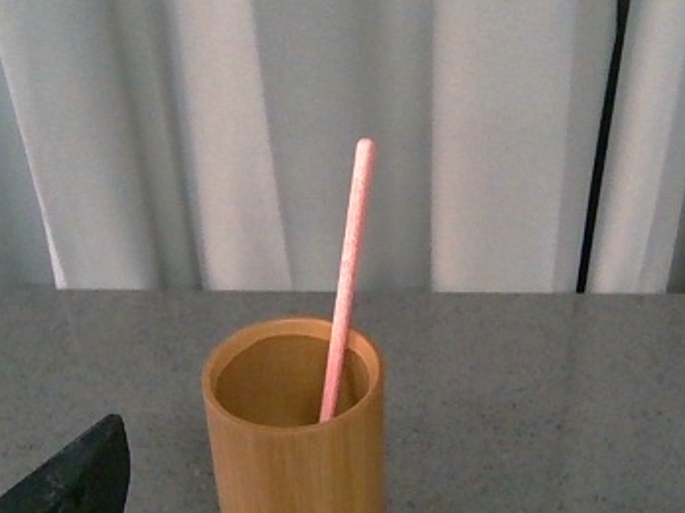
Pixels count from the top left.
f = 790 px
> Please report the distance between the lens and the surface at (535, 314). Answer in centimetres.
61.9
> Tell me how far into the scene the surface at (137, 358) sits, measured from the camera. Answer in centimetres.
58.2
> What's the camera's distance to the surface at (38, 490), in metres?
0.084
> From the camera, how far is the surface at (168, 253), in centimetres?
68.8
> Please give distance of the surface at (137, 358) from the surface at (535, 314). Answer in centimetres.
30.8
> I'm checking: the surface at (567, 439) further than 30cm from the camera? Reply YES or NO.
YES.
